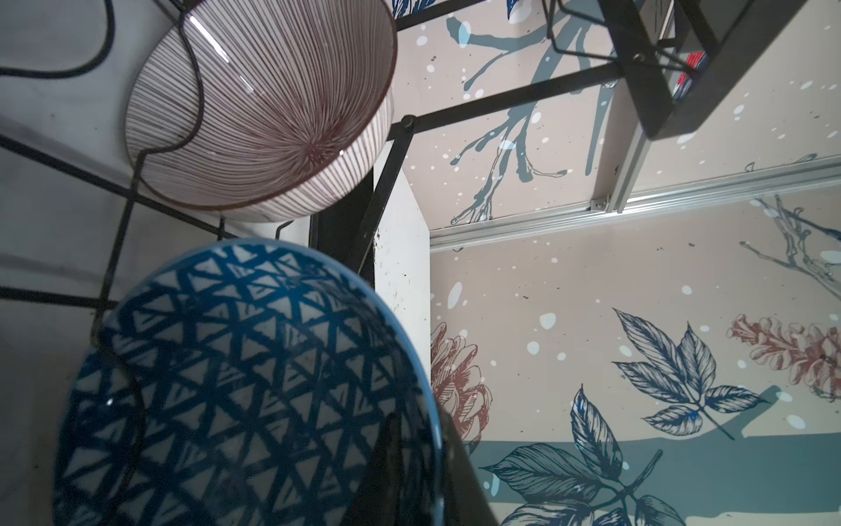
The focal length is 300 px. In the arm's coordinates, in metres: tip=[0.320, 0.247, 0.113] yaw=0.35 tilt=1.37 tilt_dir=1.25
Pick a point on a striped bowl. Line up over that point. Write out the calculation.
Striped bowl: at (296, 62)
Going straight down, the gripper lands at: (216, 422)
Error right in the image ≈ -0.021 m, after correcting for the viewing angle (in raw pixels, the point is right of the landing spot)
Error up in the image ≈ 0.159 m
Image right, in the arm's axes = (cos(yaw), sin(yaw)) = (cos(0.35), sin(0.35)) = (0.939, 0.343)
Image up, in the arm's axes = (-sin(yaw), cos(yaw)) = (-0.343, 0.939)
Move = error right × image right + error up × image up = -0.021 × (0.939, 0.343) + 0.159 × (-0.343, 0.939) = (-0.074, 0.142) m
Target = tip + move = (0.320, 0.247) + (-0.074, 0.142) = (0.246, 0.389) m
Length of the move = √((-0.074)² + 0.142²) = 0.160 m
Lined up before the move (within 0.02 m)? 0.160 ≥ 0.02, so no
